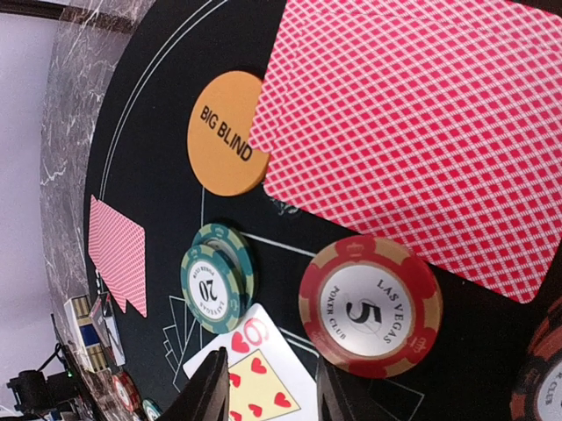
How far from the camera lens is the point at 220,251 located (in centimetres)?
11.7

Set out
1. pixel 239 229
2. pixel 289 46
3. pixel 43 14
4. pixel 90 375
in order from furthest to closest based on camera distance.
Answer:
pixel 43 14 > pixel 90 375 > pixel 239 229 > pixel 289 46

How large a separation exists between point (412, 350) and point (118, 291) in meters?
0.214

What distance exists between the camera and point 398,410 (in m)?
0.078

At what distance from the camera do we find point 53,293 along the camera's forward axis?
50.2cm

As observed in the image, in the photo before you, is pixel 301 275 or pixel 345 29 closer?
pixel 345 29

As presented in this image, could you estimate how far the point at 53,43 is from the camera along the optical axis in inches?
18.23

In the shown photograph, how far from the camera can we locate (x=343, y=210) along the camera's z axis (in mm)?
85

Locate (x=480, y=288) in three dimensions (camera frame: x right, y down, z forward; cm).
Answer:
(5.3, 2.0, 6.3)

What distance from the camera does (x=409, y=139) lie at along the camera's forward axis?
0.071m

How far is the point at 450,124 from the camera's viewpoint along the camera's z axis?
64 millimetres

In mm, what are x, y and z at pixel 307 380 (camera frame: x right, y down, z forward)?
(13, 64, 101)

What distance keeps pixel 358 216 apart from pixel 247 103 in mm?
57

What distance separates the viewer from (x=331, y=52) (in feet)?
0.267

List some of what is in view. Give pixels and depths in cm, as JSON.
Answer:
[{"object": "red chip", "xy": [369, 307], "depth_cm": 7.4}, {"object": "face-up card", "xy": [255, 373], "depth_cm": 11.8}, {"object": "orange button disc", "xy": [230, 132], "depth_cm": 11.0}, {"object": "green chip", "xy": [217, 276], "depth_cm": 11.7}]

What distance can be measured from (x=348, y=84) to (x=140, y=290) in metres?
0.173

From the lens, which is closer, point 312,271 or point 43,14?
point 312,271

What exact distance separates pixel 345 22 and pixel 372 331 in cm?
9.0
